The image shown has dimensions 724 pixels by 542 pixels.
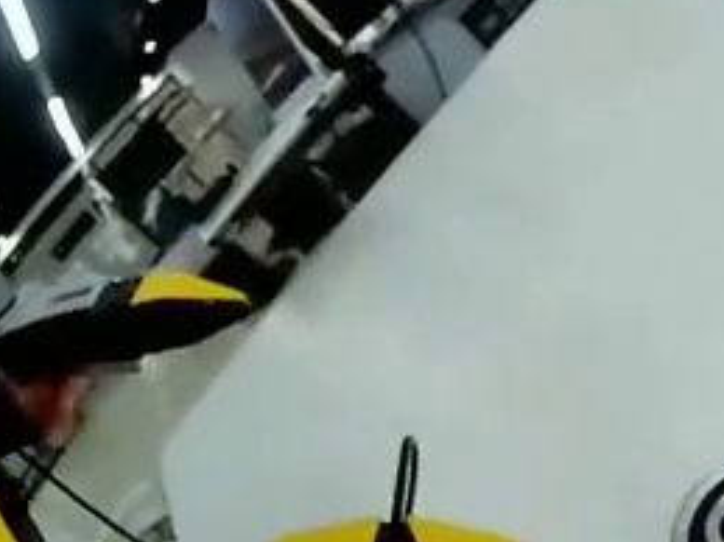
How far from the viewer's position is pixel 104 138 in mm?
4464

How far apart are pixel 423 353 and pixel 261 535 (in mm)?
139

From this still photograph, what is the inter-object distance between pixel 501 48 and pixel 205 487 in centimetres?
57.9

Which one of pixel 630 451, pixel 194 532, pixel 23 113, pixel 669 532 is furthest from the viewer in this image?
pixel 23 113

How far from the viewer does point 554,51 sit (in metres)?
0.52

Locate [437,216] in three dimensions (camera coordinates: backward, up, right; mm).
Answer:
(-445, 41, 57)

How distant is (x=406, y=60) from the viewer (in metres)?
1.89

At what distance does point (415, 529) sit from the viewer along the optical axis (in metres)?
0.10

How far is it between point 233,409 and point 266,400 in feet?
0.21

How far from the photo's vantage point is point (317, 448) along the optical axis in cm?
33.1

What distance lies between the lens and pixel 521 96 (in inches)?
19.37

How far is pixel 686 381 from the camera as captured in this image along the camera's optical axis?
172 mm

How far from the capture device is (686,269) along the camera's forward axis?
20.6 centimetres

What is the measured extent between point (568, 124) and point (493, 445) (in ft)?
0.81

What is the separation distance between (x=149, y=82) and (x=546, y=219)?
15.781 feet

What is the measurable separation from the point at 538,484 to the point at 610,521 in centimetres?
3.7

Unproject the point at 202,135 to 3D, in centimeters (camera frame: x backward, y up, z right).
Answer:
(-437.9, 103.3, -124.4)

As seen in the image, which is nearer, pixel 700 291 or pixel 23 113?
pixel 700 291

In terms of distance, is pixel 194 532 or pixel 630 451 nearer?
pixel 630 451

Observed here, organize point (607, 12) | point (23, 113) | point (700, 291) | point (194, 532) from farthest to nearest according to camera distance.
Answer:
1. point (23, 113)
2. point (607, 12)
3. point (194, 532)
4. point (700, 291)

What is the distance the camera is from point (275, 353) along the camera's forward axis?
20.04 inches

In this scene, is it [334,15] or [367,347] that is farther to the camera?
[334,15]

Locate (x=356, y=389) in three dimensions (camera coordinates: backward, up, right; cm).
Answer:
(-34.8, -7.1, -0.4)
